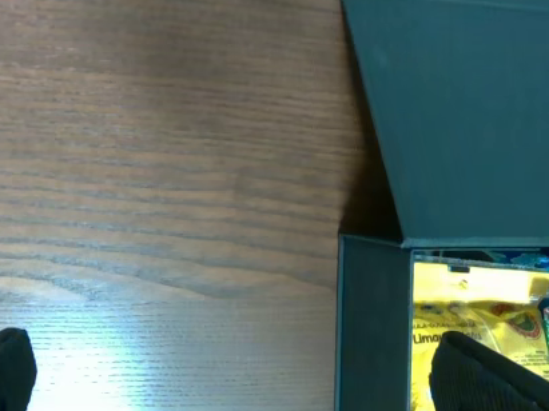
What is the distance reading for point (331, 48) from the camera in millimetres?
297

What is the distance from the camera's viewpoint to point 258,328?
288mm

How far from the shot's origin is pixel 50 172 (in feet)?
0.824

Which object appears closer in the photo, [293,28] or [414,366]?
[414,366]

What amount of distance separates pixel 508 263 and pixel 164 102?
0.239m

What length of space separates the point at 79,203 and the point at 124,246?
0.038 m

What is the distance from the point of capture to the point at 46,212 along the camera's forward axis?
9.89 inches

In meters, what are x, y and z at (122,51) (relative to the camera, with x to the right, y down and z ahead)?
(-0.095, -0.097, 0.261)

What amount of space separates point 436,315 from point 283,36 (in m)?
0.196

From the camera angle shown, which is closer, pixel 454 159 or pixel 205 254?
pixel 454 159

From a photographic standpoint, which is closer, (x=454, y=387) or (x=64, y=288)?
(x=454, y=387)

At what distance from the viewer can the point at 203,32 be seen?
0.899ft

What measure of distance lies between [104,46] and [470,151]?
226mm

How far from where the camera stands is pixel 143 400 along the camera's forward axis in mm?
269

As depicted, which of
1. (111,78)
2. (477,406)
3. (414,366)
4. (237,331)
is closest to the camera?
(477,406)

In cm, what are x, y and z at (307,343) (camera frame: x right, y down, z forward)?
(2.2, 9.3, 29.7)

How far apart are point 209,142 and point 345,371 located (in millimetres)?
175

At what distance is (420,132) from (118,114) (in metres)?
0.180

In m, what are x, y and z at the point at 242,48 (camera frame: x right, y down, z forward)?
(-0.021, -0.103, 0.281)

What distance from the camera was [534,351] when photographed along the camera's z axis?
0.255 meters

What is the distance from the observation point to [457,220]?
0.761ft

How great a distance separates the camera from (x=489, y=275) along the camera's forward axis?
0.272m

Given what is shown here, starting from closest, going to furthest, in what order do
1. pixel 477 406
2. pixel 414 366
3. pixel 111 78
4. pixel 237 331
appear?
pixel 477 406
pixel 414 366
pixel 111 78
pixel 237 331
